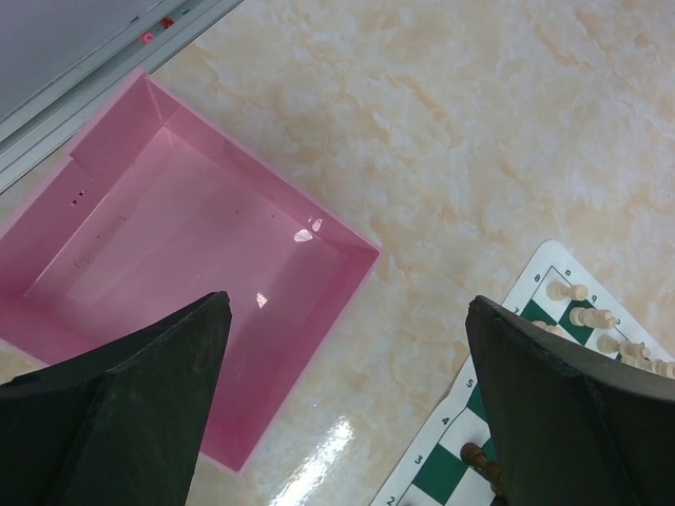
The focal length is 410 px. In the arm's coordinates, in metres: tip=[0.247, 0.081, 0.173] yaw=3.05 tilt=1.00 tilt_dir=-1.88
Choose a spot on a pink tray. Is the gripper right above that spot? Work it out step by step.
Pink tray: at (160, 215)
Spot straight below the gripper: (280, 299)
Error right in the image ≈ -0.082 m
Error up in the image ≈ 0.057 m
Image right, in the arm's axes = (cos(yaw), sin(yaw)) = (cos(3.05), sin(3.05)) = (-0.996, 0.091)
Image up, in the arm's axes = (-sin(yaw), cos(yaw)) = (-0.091, -0.996)
Move = error right × image right + error up × image up = -0.082 × (-0.996, 0.091) + 0.057 × (-0.091, -0.996) = (0.076, -0.064) m
New position = tip + move = (0.247, 0.081) + (0.076, -0.064) = (0.323, 0.017) m
Distance to move = √(0.076² + (-0.064)²) = 0.099 m
Lined up (within 0.02 m)? 0.099 ≥ 0.02, so no
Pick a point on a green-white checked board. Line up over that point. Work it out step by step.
Green-white checked board: at (429, 477)
Spot straight below the gripper: (280, 299)
Error right in the image ≈ 0.121 m
Error up in the image ≈ -0.141 m
Image right, in the arm's axes = (cos(yaw), sin(yaw)) = (cos(3.05), sin(3.05)) = (-0.996, 0.091)
Image up, in the arm's axes = (-sin(yaw), cos(yaw)) = (-0.091, -0.996)
Move = error right × image right + error up × image up = 0.121 × (-0.996, 0.091) + (-0.141) × (-0.091, -0.996) = (-0.108, 0.151) m
New position = tip + move = (0.247, 0.081) + (-0.108, 0.151) = (0.139, 0.232) m
Distance to move = √((-0.108)² + 0.151²) = 0.186 m
Lined up before moving (within 0.02 m)? 0.186 ≥ 0.02, so no
